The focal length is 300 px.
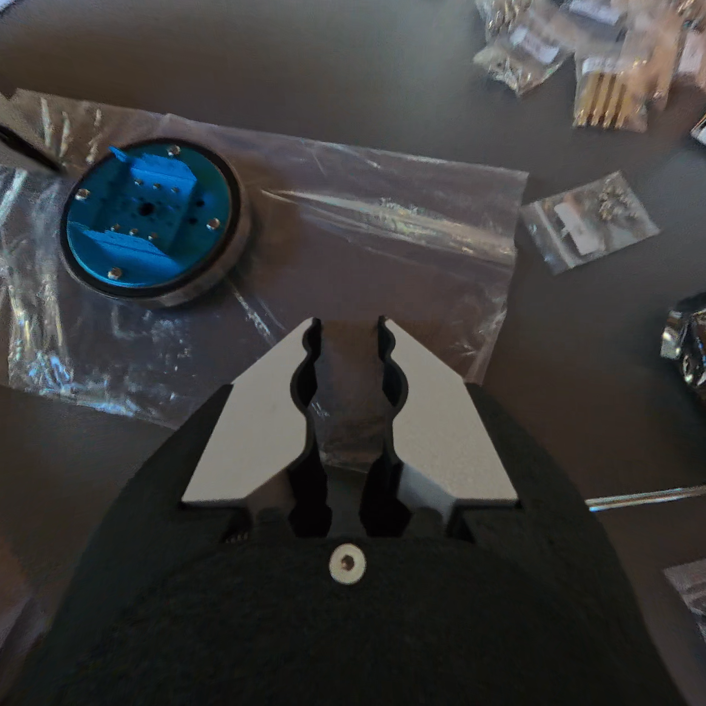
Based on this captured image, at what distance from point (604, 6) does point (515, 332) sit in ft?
0.72

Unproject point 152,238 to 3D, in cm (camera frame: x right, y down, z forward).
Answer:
(-9.7, -5.6, 14.8)

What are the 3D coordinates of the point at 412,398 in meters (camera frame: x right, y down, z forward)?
(0.017, 0.013, 0.089)

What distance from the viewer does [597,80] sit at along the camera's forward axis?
17.8 cm

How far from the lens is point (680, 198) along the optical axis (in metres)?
0.16

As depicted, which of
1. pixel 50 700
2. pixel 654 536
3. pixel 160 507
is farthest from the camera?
pixel 654 536

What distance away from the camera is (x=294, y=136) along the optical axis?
184 mm

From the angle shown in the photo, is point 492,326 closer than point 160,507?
No

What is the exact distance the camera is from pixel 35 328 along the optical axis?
6.37 inches

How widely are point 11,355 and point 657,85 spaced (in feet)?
1.26

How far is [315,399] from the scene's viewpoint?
147 mm

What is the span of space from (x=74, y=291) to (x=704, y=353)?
30.2 centimetres

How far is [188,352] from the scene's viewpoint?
156mm

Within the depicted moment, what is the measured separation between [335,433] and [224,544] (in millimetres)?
89

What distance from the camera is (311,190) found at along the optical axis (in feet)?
0.57

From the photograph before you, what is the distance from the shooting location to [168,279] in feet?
0.47

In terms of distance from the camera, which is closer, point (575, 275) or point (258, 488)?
point (258, 488)

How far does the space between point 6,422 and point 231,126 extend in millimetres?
201

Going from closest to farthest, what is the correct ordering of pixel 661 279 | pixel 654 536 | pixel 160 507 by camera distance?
1. pixel 160 507
2. pixel 654 536
3. pixel 661 279

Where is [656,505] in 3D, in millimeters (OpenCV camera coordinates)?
(131, 66, 130)

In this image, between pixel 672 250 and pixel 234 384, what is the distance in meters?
0.22

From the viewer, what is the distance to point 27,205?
0.590ft

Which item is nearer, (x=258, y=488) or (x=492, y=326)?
(x=258, y=488)
